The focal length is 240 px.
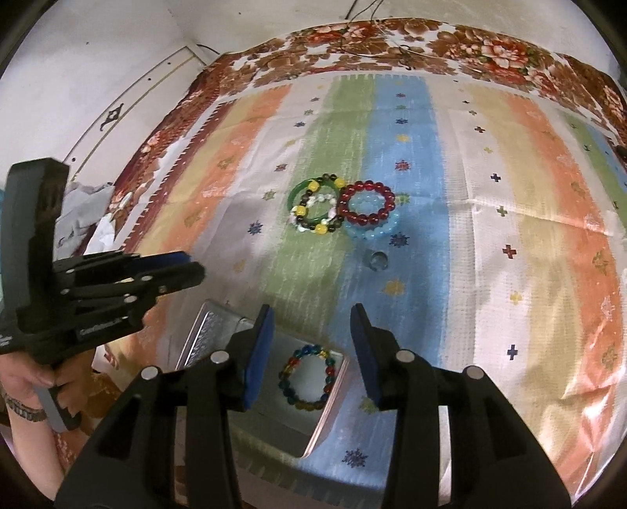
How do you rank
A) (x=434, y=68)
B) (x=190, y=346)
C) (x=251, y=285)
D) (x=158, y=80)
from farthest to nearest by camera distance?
(x=158, y=80)
(x=434, y=68)
(x=251, y=285)
(x=190, y=346)

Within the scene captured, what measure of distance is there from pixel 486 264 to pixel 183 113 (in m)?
0.962

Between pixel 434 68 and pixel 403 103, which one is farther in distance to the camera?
pixel 434 68

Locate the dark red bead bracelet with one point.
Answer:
[366, 204]

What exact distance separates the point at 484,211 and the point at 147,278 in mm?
348

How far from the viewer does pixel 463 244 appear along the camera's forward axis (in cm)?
23.4

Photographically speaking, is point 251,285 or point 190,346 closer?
point 190,346

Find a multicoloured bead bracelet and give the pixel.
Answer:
[308, 378]

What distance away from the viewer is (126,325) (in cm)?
9.2

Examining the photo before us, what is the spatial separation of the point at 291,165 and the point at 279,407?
33.9 cm

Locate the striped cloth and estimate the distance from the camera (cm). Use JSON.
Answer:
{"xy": [509, 195], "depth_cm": 23.9}

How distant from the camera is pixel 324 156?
1.175ft

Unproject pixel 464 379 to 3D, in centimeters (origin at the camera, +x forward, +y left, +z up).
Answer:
(6.0, -5.1, -4.2)

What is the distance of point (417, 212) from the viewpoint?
0.269 metres

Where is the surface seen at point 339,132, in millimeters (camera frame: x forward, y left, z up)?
(377, -45, 210)

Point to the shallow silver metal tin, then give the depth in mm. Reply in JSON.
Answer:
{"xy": [309, 422], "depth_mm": 192}

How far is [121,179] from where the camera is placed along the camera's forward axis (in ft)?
1.977

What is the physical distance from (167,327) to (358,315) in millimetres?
289

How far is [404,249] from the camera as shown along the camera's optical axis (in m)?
0.254

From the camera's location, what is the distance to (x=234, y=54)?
798 millimetres

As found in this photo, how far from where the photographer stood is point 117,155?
644mm
